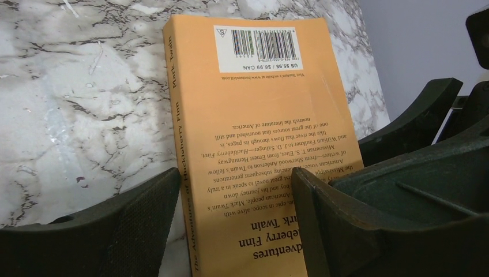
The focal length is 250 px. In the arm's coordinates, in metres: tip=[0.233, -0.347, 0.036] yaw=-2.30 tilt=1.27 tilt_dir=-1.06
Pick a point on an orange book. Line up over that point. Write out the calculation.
Orange book: pixel (260, 112)
Spot straight below the gripper: (234, 172)
Gap right in the image ≈ 0.006 m
Gap up in the image ≈ 0.035 m
Image right, in the arm's axes = (cos(yaw), sin(yaw)) = (cos(-2.30), sin(-2.30)) = (-0.666, -0.746)
Image up, in the arm's axes = (-sin(yaw), cos(yaw)) = (0.746, -0.666)
Move = gap right × image right + gap up × image up = 0.006 × (-0.666, -0.746) + 0.035 × (0.746, -0.666) = (0.022, -0.028) m
New position = tip + move = (0.233, -0.347) + (0.022, -0.028) = (0.255, -0.375) m
Distance to move = √(0.022² + (-0.028)²) = 0.036 m
Already lined up (within 0.02 m)? 0.036 ≥ 0.02, so no
